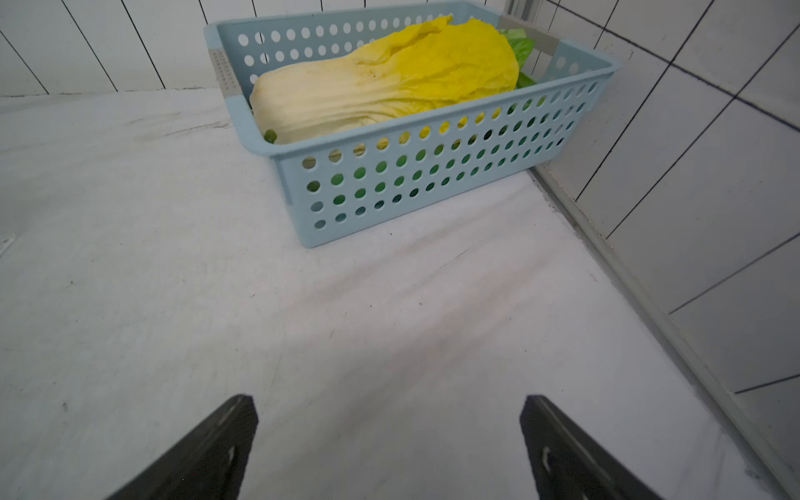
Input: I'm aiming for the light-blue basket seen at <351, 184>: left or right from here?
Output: left
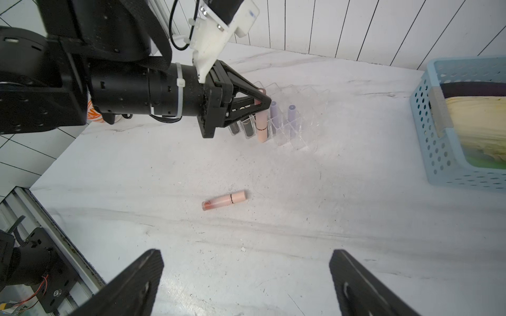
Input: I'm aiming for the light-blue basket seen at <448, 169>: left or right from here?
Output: right
